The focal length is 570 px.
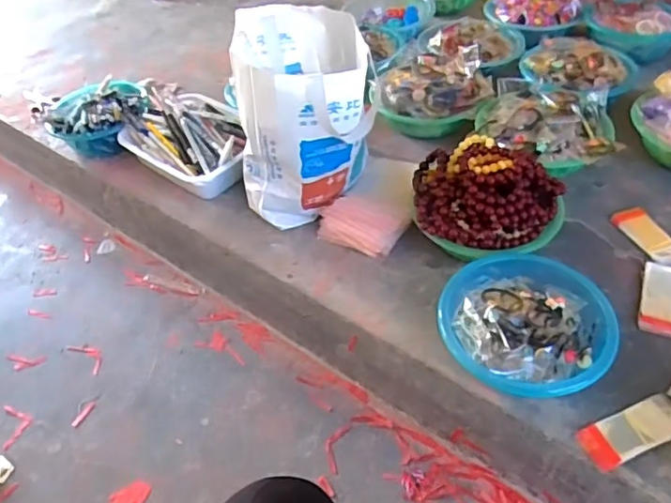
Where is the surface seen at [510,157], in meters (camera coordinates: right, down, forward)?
(0.277, -0.149, 0.912)

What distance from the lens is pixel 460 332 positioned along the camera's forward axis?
776 mm

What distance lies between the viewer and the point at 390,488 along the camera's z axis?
0.890 m

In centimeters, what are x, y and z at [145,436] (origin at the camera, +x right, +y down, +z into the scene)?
(-32.1, 31.4, 97.1)

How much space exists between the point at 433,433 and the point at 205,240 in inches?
20.45

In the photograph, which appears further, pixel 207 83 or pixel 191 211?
pixel 207 83

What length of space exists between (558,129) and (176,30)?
1144 millimetres

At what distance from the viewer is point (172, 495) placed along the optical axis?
902 mm

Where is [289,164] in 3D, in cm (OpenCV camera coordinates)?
(-7.6, -14.3, 94.3)

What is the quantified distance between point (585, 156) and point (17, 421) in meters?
1.114

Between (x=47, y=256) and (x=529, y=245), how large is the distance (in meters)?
1.050

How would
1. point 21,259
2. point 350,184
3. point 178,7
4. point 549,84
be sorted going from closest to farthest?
point 350,184 → point 549,84 → point 21,259 → point 178,7

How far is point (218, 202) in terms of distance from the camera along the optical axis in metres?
1.113

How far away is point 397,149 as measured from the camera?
1.207 metres

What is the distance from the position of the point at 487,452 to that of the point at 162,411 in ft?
1.808

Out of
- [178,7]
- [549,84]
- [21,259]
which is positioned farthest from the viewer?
[178,7]

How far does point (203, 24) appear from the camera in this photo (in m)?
1.656

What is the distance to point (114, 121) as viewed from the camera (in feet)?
3.985

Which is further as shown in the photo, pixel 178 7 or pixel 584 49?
pixel 178 7

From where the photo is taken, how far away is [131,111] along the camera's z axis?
1243mm

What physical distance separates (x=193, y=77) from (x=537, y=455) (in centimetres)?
117.1

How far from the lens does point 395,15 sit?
1.550 metres
